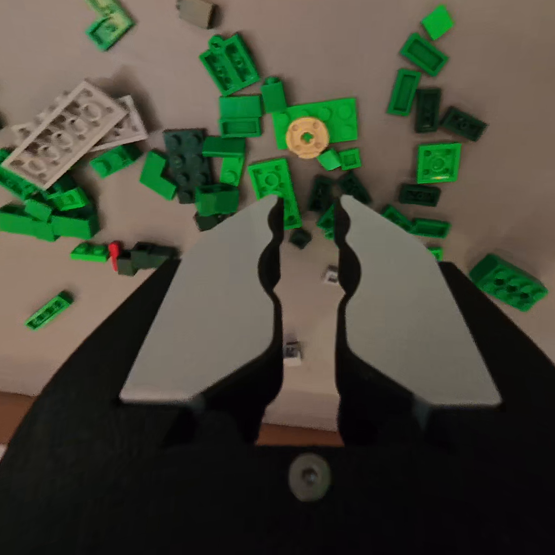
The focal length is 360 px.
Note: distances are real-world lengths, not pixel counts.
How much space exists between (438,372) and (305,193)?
0.10 meters

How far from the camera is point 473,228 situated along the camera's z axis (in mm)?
159

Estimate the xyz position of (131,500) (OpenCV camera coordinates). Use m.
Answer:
(-0.019, 0.028, 0.054)

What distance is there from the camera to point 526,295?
0.17 m

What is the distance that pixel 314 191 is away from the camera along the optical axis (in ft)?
0.49

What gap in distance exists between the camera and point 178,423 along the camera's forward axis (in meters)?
0.07

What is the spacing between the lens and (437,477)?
53 millimetres

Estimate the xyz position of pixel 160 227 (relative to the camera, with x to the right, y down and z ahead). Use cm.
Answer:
(-5.3, -2.6, 17.2)

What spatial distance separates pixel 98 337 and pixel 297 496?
0.164ft

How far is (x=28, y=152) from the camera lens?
13.6 centimetres

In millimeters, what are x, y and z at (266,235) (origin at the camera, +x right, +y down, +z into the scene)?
(-3, -13, 104)

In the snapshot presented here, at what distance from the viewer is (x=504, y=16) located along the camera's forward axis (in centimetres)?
10.7

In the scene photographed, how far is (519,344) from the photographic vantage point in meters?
0.07

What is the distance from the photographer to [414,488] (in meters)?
0.05

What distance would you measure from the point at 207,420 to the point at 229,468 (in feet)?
0.03

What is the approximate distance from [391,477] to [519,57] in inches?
5.61
